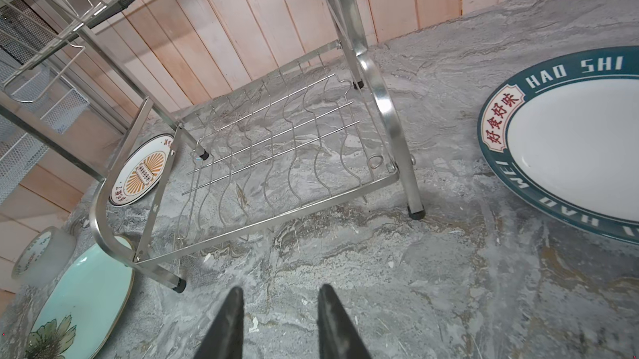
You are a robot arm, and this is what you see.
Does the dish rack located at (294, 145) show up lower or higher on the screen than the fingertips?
higher
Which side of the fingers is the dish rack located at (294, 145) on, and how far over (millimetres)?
28 right
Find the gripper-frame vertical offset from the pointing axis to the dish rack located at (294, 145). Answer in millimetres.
105 down
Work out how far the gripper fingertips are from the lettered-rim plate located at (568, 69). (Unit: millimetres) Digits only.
380
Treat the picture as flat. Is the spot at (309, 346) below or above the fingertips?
below
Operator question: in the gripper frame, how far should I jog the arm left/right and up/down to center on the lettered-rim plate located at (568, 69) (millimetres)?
307 right / 28 up
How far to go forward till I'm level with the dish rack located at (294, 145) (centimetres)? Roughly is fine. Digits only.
33
